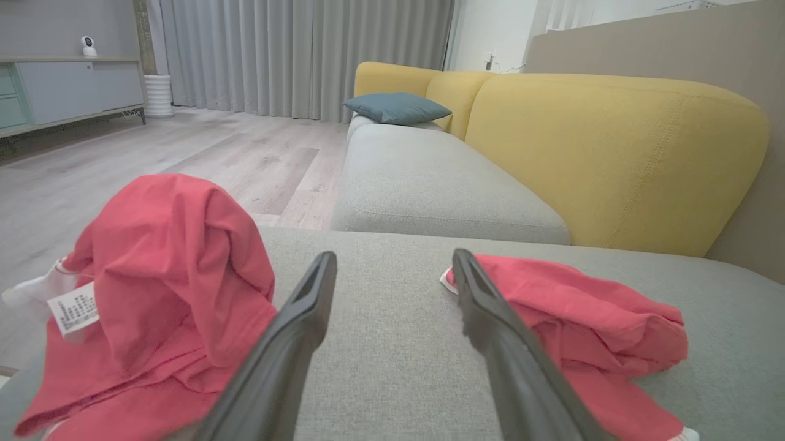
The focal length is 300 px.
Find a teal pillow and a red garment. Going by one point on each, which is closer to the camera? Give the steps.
Teal pillow: at (402, 109), depth: about 162.5 cm
Red garment: at (170, 253), depth: about 18.3 cm
Comparison: 18.3 < 162.5
Closer to the camera: red garment
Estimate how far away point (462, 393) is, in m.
0.24
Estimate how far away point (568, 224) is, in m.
0.77
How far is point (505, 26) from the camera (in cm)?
188.4
